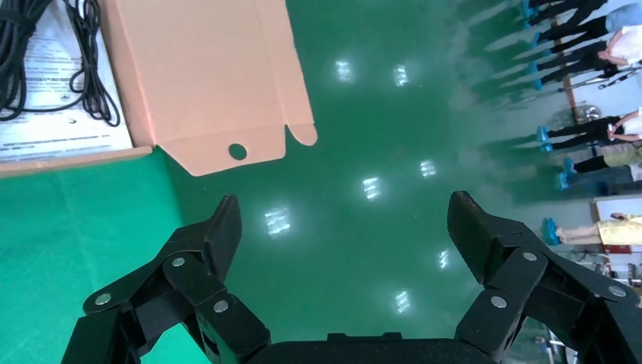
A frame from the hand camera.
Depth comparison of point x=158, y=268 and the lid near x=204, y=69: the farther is the lid near x=204, y=69.
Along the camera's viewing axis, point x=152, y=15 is 34.3 centimeters out.
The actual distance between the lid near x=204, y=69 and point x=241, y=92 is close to 4.7 centimeters.
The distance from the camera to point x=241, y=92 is 39.3 centimeters.
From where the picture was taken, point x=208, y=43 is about 37.6 centimeters away.
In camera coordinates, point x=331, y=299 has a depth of 55.5 centimeters.
